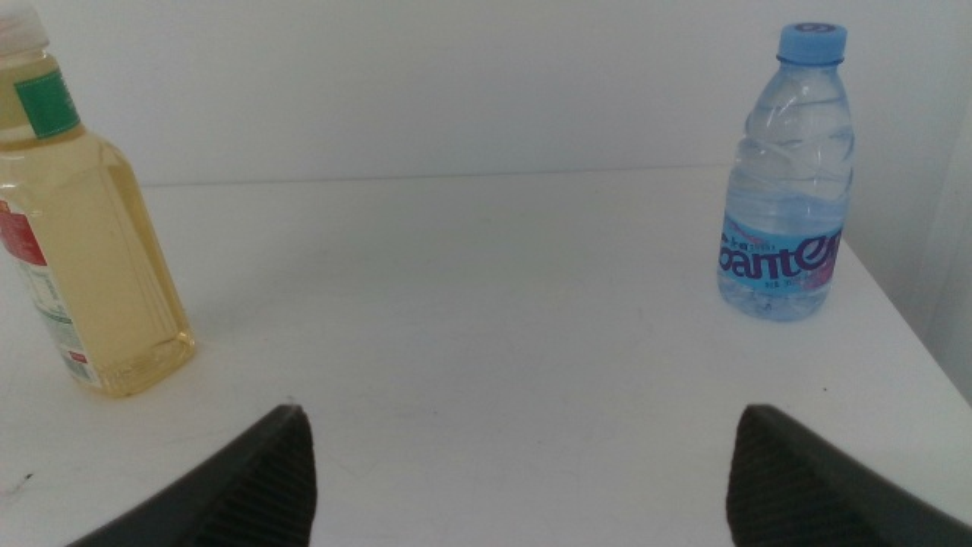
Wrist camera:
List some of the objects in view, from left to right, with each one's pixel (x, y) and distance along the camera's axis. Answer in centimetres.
yellow liquid bottle: [75, 224]; 33.4 cm
clear plastic water bottle: [785, 207]; 37.2 cm

